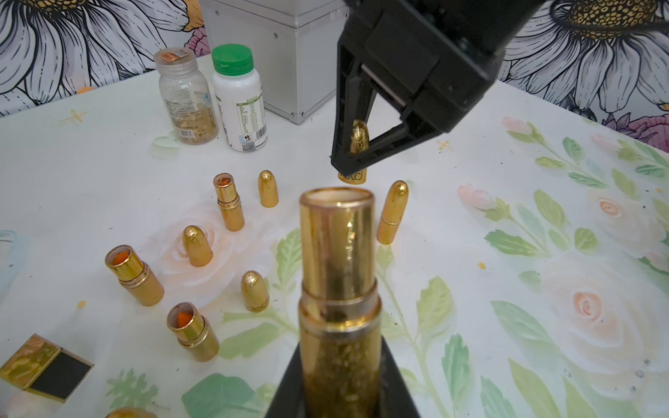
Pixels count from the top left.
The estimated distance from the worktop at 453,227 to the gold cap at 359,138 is 18.7 cm.
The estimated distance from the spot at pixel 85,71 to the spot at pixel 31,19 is 8.0 cm.
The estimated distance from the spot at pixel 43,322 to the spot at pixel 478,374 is 33.9 cm.
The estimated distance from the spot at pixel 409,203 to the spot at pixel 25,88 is 54.6 cm.
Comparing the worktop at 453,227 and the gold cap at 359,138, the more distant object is the worktop.
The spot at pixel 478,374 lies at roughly 22.9 cm from the camera.
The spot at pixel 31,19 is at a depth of 37.1 cm.
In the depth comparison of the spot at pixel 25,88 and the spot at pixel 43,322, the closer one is the spot at pixel 43,322.
